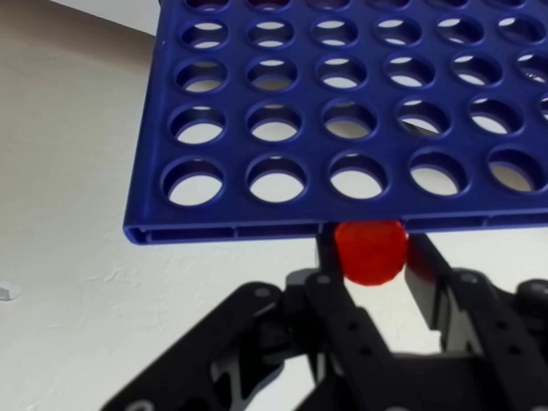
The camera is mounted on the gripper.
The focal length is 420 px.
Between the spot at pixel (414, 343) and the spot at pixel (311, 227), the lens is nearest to the spot at pixel (311, 227).
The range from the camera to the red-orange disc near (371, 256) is 153 millimeters.
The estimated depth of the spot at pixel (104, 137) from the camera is 357 millimeters.
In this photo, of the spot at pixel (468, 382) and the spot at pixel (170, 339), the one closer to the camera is the spot at pixel (468, 382).
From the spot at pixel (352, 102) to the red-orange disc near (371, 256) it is 77 millimeters.
